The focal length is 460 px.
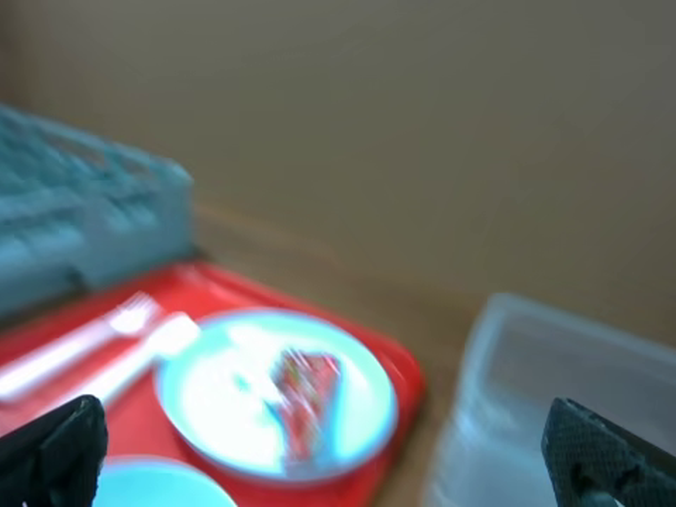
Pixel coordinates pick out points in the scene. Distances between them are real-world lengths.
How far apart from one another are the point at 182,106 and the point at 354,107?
0.965 feet

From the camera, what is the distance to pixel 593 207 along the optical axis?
0.53m

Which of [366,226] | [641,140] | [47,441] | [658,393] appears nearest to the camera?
[47,441]

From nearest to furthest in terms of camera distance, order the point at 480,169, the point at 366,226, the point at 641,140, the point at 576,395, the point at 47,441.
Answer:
the point at 47,441 → the point at 576,395 → the point at 641,140 → the point at 480,169 → the point at 366,226

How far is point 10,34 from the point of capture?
0.82m

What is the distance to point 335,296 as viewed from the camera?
0.55 metres

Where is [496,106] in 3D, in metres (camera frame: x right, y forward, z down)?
(0.185, 0.538, -0.173)

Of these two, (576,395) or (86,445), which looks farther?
(576,395)

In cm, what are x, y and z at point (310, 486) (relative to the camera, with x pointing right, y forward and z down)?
(-1.8, 29.7, 15.2)

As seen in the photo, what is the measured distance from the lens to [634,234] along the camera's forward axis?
52.2 cm

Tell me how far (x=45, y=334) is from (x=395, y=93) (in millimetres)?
466

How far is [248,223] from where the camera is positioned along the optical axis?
72.1cm

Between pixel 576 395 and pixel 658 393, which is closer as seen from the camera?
pixel 658 393

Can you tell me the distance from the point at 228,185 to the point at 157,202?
0.702 ft

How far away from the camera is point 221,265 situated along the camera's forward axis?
57.0 centimetres

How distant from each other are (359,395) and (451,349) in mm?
147

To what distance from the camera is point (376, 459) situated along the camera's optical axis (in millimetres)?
325

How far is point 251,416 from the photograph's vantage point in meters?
0.34

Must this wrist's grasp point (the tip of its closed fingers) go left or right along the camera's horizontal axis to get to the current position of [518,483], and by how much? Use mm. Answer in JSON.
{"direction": "right", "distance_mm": 93}

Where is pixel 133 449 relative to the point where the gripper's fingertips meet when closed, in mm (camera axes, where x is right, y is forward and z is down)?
(-133, 204, 96)

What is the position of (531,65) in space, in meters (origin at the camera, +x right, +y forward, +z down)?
(0.216, 0.512, -0.210)

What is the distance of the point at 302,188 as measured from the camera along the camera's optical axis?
2.221ft

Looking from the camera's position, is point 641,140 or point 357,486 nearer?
point 357,486

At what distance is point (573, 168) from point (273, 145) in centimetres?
39.8

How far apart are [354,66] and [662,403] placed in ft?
1.59

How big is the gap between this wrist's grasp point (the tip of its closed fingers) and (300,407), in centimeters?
26.6

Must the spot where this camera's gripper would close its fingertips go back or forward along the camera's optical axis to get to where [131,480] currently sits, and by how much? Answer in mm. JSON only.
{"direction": "forward", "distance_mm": 141}
